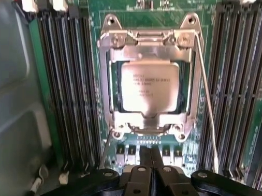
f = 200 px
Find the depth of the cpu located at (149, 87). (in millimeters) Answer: 154mm.
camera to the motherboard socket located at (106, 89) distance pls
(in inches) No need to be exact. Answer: 6in.
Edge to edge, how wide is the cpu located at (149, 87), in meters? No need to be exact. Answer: 0.04m.
